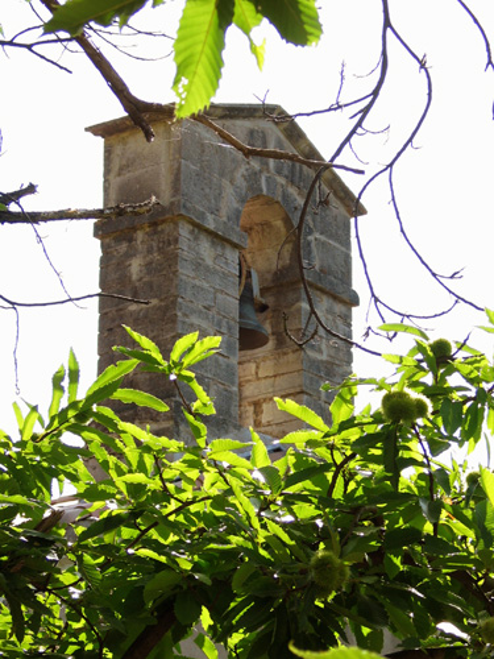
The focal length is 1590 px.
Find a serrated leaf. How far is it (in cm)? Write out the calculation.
Position in the image: (140, 400)
Edges: (112, 394), (169, 407)
Apparent size = √((169 − 112)² + (407 − 394)²) = 58 px
Real size ≈ 14.4 cm
Distance = focal length × real size / apparent size = 1590 × 14.4 / 58 = 394.8 cm
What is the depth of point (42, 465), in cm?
387.0
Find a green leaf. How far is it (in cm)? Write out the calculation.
Position in the image: (106, 525)
Edges: (79, 537), (135, 513)
Apparent size = √((135 − 79)² + (537 − 513)²) = 61 px
Real size ≈ 14.4 cm
Distance = focal length × real size / apparent size = 1590 × 14.4 / 61 = 375.3 cm
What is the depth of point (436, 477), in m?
3.728
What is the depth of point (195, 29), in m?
2.768
